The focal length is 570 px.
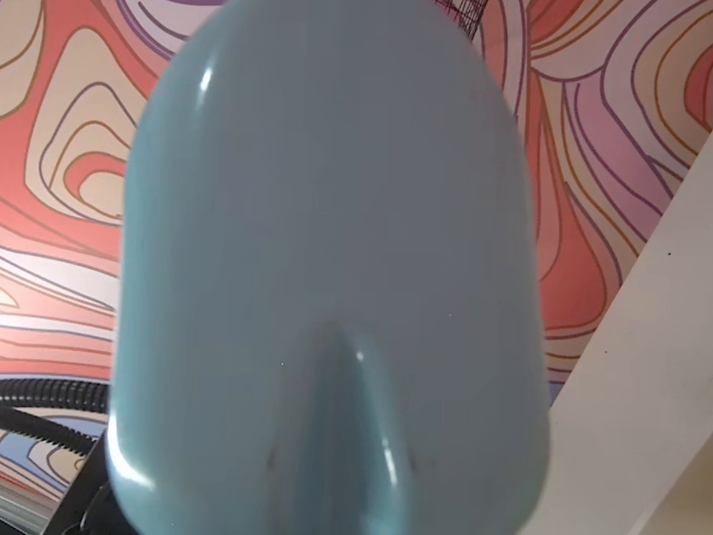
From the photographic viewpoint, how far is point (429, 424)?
0.079 metres

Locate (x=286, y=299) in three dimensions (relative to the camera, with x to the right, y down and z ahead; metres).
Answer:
(-0.010, 0.005, 0.081)

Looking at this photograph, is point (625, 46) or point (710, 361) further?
point (625, 46)

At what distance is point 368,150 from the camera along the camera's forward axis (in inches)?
3.43

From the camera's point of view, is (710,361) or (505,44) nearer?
(710,361)

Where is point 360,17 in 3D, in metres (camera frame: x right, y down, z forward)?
(0.000, -0.037, 0.095)

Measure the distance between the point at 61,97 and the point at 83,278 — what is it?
202mm

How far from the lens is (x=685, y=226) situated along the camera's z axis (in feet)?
1.828

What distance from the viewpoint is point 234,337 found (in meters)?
0.081

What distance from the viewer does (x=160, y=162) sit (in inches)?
3.65

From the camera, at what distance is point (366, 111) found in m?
0.089

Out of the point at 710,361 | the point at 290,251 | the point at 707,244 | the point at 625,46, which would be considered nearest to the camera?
the point at 290,251

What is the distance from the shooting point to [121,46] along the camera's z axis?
654 mm

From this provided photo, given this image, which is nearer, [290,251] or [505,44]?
[290,251]

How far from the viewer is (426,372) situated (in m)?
0.081

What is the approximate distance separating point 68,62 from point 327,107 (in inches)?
26.99

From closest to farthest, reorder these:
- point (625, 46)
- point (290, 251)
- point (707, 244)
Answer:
point (290, 251)
point (707, 244)
point (625, 46)

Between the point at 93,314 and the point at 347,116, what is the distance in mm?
713

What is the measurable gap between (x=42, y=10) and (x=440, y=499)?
0.742 meters

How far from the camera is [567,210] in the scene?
2.222 ft

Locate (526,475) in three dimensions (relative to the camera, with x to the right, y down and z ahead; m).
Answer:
(0.026, 0.030, 0.085)

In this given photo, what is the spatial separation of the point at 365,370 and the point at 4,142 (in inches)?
29.41

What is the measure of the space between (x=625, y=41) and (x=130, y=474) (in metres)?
0.695
